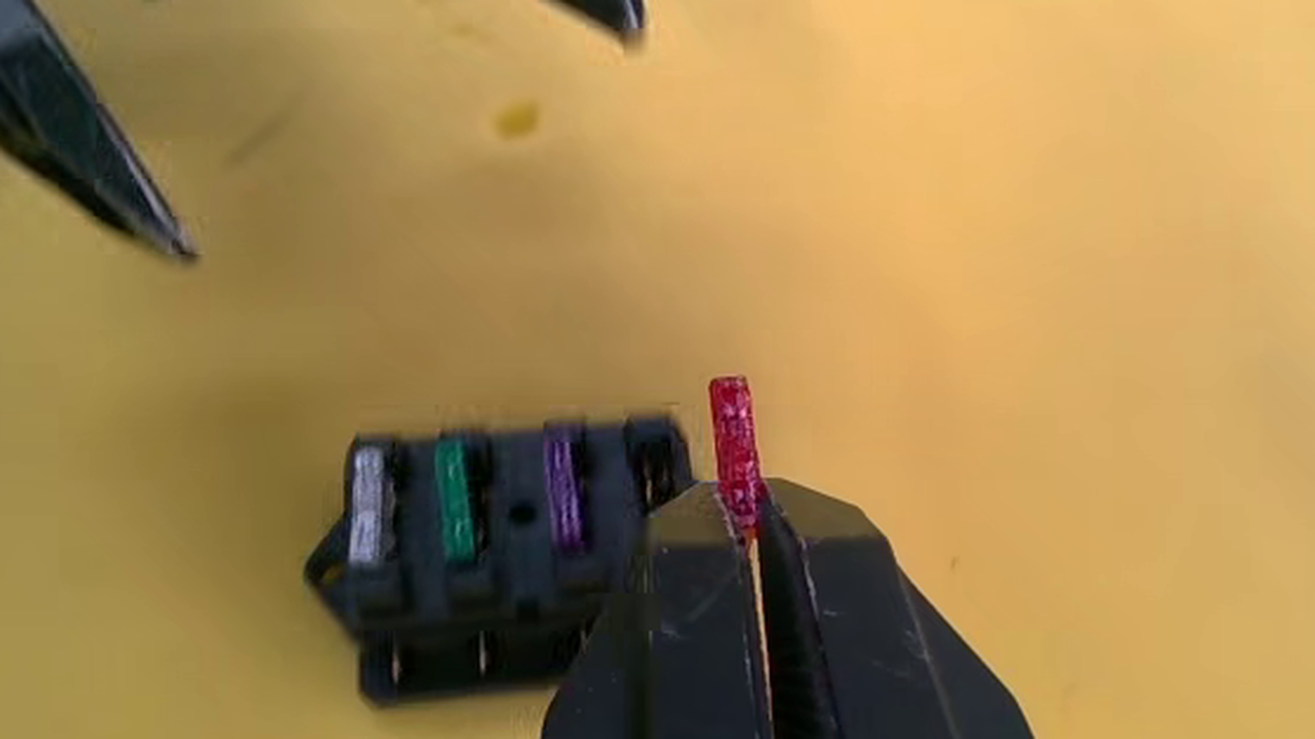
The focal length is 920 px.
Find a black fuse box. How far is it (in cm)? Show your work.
Pixel: (476, 554)
Edge pixels: (493, 434), (510, 683)
Span in the image = √((510 - 493)² + (683 - 434)²) = 250 px
Actual span ≈ 4.6 cm
Depth = focal length · actual span / span in the image = 920 · 4.6 / 250 = 16.9 cm
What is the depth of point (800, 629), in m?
0.07
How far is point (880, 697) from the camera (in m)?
0.07
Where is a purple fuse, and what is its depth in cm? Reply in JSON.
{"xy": [563, 495], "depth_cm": 16.5}
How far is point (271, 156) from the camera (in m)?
0.23
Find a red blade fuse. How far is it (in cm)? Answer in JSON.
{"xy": [742, 488], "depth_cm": 10.1}
